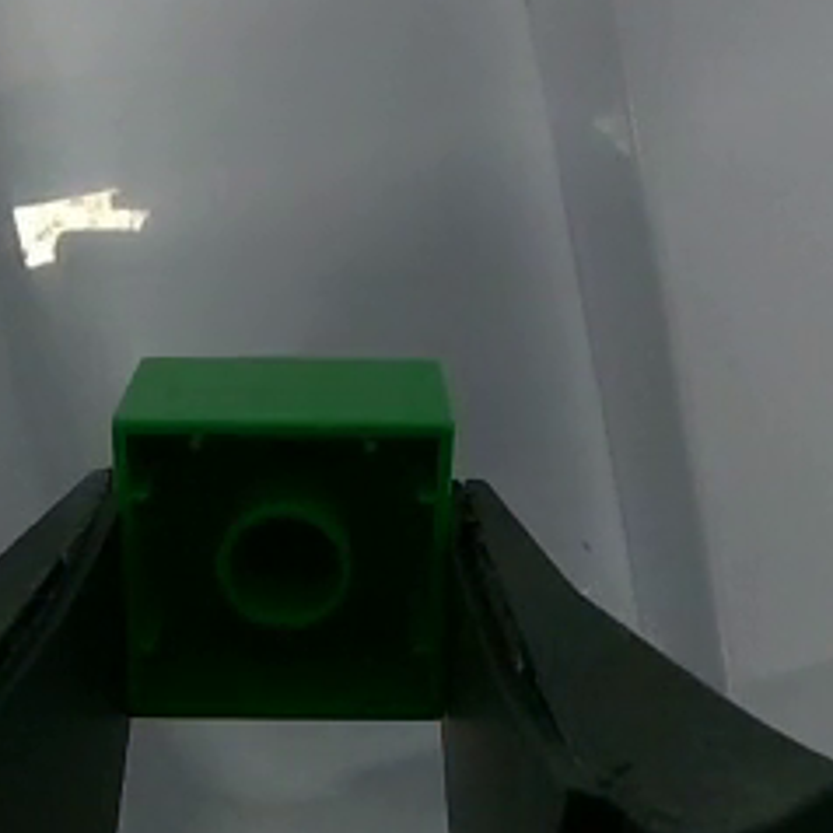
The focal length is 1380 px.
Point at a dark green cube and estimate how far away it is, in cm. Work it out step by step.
Pixel: (285, 484)
Edge pixels: (285, 362), (285, 715)
Apparent size = 715 - 362 = 353 px
Actual size ~ 3.5 cm
Distance from the camera = focal length * actual size / apparent size = 1380 * 3.5 / 353 = 13.7 cm
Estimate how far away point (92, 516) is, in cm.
12.6
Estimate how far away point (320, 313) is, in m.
0.20
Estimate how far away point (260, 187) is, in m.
0.20
